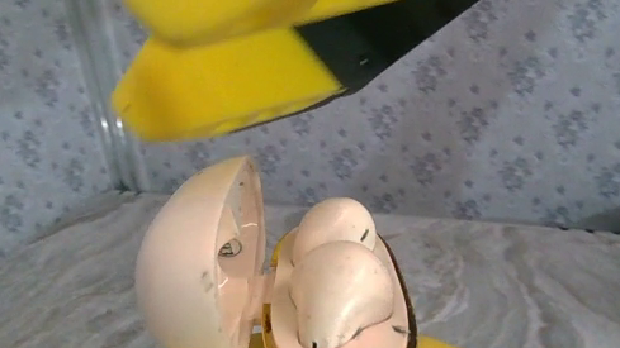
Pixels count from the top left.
Can I get the width of the whitish earbud at (x=342, y=296) (inches)?
about 0.6 inches
What's the camera depth reading for the lid at (x=202, y=254) (inches)?
about 2.3 inches
Let me check the distance from the whitish earbud at (x=342, y=296) to the lid at (x=202, y=254). (in inches)
about 0.7 inches
